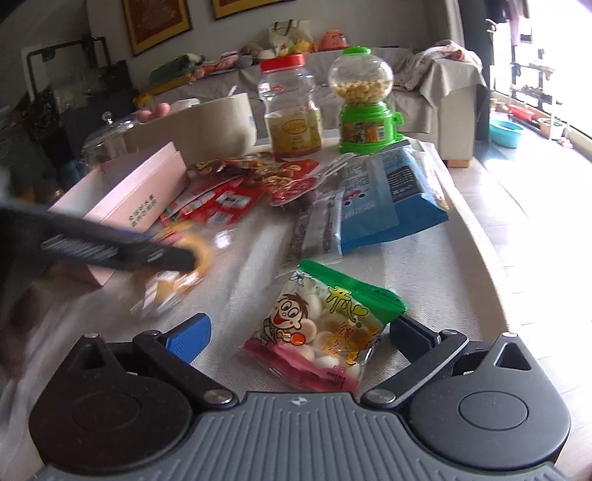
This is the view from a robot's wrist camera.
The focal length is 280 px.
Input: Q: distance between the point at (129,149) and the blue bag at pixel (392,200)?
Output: 45.0 centimetres
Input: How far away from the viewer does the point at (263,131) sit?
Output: 139.6 centimetres
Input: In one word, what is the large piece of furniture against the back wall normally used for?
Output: Sitting
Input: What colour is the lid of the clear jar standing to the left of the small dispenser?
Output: Red
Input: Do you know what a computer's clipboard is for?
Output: It temporarily holds text, images or files that have been copied or cut so they can be pasted somewhere else.
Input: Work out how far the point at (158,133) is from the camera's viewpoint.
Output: 37.4 centimetres
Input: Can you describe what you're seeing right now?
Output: My gripper is reaching towards a small bag of snacks on a cloth-covered table, with other packets, a jar and a dispenser behind it and a sofa in the background.
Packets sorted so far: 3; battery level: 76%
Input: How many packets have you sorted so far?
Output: I have sorted 3 packets so far.
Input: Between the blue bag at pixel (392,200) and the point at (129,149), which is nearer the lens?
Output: The blue bag at pixel (392,200)
